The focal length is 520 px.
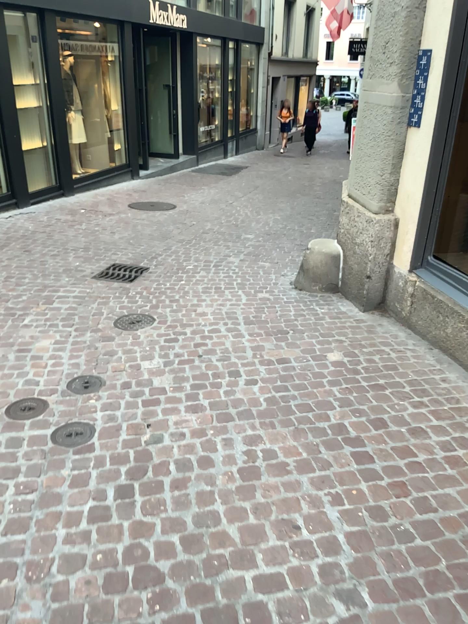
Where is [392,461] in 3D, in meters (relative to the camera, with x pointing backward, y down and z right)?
(-2.27, 0.67, 0.69)

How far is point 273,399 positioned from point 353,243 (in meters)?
1.74

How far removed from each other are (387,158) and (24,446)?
112 inches

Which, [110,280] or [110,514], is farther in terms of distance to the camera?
[110,280]

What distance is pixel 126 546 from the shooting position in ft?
6.03

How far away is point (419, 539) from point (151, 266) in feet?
11.9

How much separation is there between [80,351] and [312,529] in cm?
193

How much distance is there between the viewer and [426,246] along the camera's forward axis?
3.45 meters

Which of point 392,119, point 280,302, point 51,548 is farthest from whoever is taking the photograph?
point 280,302

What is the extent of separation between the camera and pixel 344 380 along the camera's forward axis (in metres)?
2.94

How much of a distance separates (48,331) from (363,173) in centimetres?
252

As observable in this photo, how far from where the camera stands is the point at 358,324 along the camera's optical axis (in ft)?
12.0

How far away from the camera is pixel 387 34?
3354mm

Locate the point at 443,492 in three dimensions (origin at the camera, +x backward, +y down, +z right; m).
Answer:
(-2.08, 0.74, 0.84)

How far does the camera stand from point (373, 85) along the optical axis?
141 inches

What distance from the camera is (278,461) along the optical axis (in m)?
2.28

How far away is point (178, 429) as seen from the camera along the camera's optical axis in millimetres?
2506

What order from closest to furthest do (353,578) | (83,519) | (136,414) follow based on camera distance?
1. (353,578)
2. (83,519)
3. (136,414)

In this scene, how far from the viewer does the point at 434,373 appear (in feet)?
9.84

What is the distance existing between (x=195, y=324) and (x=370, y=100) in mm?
1979

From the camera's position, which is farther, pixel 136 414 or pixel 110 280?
pixel 110 280

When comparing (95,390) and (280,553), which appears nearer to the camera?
(280,553)

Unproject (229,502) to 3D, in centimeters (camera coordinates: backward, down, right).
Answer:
(-204, 77, -2)
